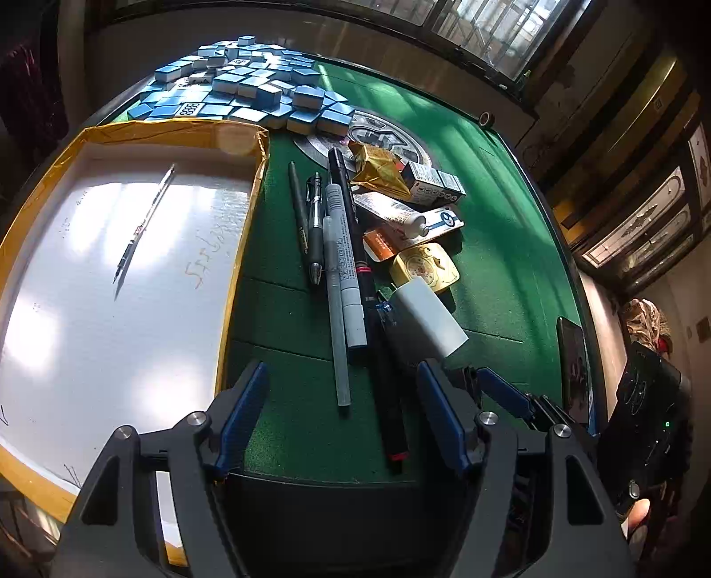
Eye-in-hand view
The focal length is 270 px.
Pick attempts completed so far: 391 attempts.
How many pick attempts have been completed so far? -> 391 attempts
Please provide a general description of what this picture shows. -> The picture shows a green table holding a white surface with yellow edging, several writing instruments, small packages and a pile of blue and white tiles, with gripper fingers in the foreground.
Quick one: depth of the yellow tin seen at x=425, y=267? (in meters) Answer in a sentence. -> The camera is separated from the yellow tin seen at x=425, y=267 by 0.230 m.
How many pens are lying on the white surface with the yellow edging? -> One pen
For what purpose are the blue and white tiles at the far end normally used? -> Playing mahjong
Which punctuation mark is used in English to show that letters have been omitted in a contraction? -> The apostrophe
